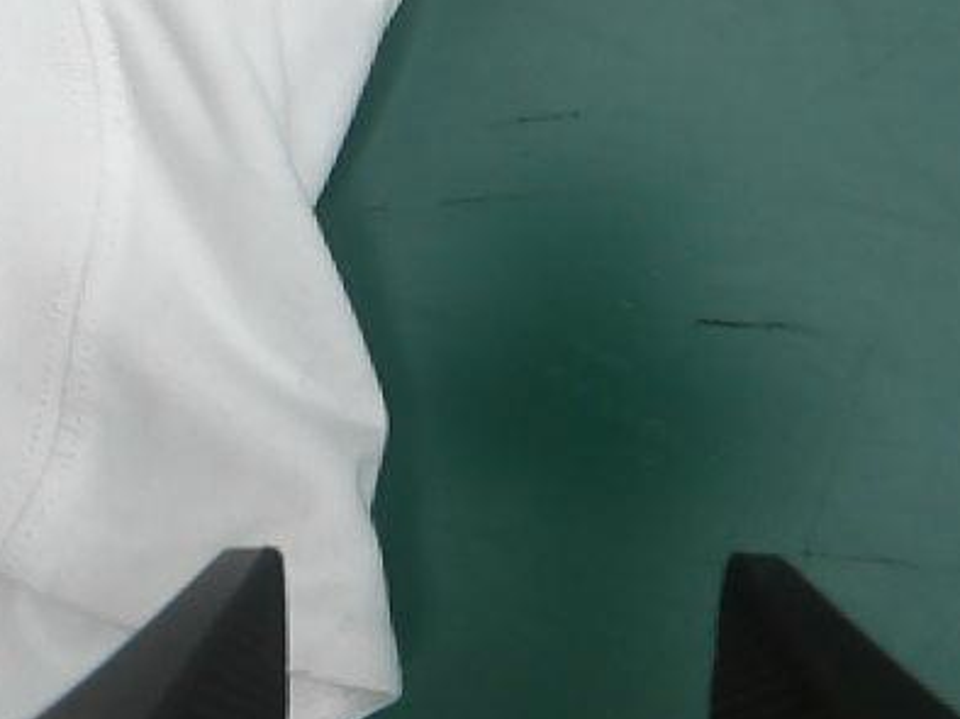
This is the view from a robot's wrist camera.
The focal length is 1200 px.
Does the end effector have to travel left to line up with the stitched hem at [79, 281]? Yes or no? yes
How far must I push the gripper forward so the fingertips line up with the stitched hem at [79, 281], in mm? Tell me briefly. Looks like 93 mm.
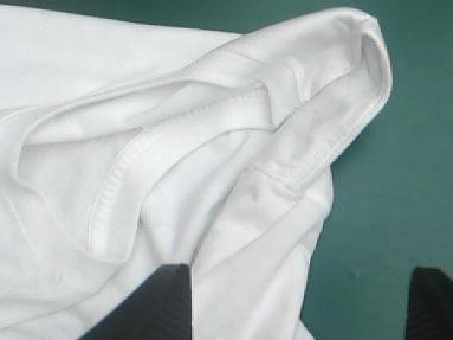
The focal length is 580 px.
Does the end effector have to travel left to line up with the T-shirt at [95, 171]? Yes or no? yes
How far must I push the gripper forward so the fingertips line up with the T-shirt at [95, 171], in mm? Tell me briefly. Looks like 208 mm.
